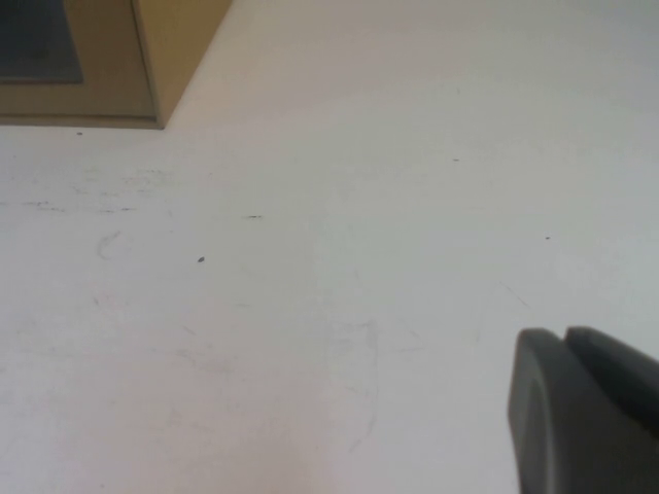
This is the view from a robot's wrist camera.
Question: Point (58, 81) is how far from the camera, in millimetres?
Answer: 434 millimetres

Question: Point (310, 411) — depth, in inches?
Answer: 10.3 inches

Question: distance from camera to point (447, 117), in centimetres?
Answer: 44.9 centimetres

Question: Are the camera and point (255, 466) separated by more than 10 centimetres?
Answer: yes

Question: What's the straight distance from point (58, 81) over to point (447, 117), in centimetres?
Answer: 27.4 centimetres

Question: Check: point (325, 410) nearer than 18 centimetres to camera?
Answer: no

